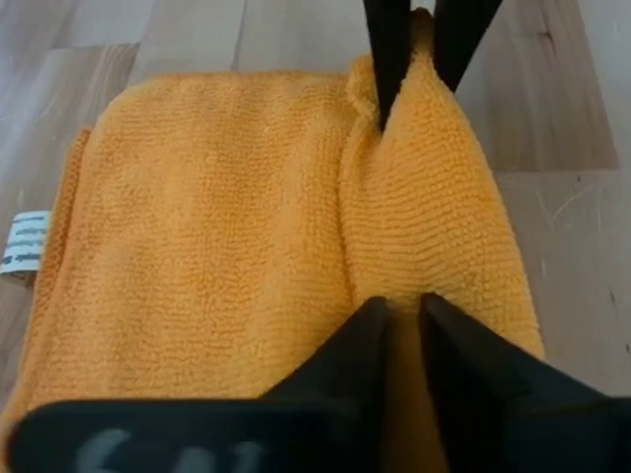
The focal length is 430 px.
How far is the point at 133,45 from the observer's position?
179 millimetres

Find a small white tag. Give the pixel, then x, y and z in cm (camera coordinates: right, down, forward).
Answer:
(26, 246), at (-8.5, 0.3, 13.4)

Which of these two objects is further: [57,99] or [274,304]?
[57,99]

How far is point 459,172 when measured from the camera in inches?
3.99

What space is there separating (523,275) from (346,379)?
0.05 meters

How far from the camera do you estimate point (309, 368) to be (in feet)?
0.22

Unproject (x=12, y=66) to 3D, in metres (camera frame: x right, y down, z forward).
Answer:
(-0.122, -0.069, 0.187)

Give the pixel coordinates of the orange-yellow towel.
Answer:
(228, 225)

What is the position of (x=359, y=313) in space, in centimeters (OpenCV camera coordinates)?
(1.0, 1.7, 9.3)

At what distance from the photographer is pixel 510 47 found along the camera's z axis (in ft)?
0.46

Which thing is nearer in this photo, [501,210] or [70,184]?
[501,210]

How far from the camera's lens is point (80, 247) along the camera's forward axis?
128mm

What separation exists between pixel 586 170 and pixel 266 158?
9.6 centimetres

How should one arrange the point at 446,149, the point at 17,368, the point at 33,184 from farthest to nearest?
the point at 33,184 → the point at 17,368 → the point at 446,149

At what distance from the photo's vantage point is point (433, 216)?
0.10 meters

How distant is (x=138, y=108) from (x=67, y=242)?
0.155 feet

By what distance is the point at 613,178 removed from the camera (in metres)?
0.12

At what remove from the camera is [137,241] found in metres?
0.12

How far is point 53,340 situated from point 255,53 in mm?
116
